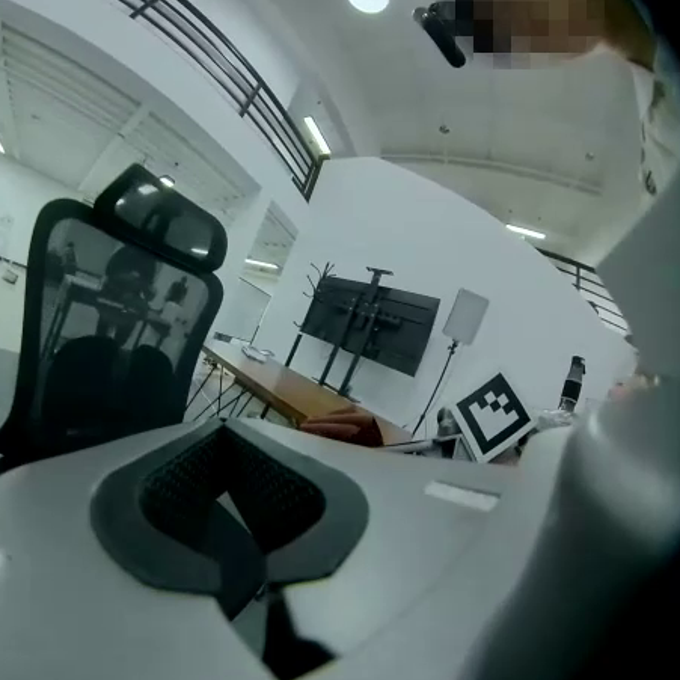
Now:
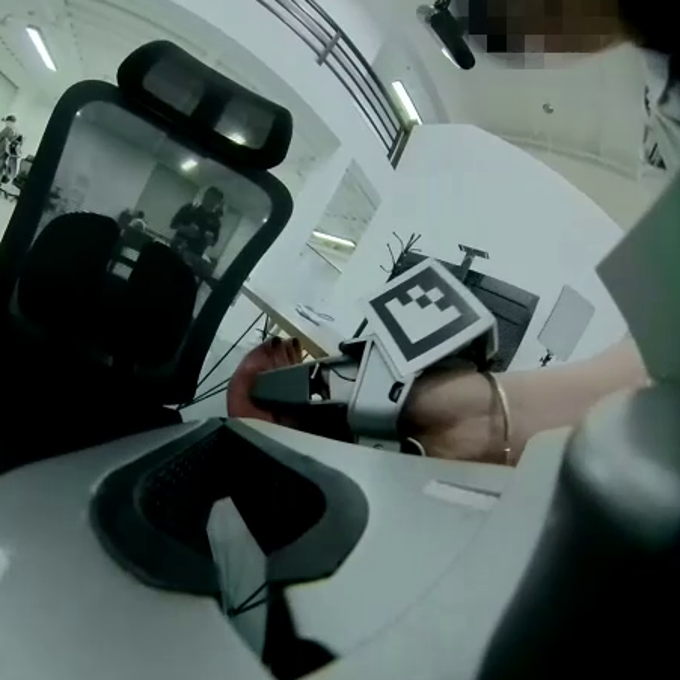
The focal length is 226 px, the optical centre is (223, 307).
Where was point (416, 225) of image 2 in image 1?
[330, 254]
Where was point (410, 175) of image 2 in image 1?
[323, 211]
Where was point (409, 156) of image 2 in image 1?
[321, 190]
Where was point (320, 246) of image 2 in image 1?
[248, 272]
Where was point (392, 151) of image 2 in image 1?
[305, 185]
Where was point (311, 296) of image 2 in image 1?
[246, 323]
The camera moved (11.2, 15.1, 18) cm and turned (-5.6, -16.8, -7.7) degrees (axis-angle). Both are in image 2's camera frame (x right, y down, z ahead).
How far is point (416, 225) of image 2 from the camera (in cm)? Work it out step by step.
Same point in image 1: (330, 254)
Lens distortion: too large to triangulate
Depth by eye ≈ 185.1 cm
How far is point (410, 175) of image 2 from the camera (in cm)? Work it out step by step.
Same point in image 1: (323, 211)
Lens distortion: too large to triangulate
Depth by eye ≈ 198.6 cm
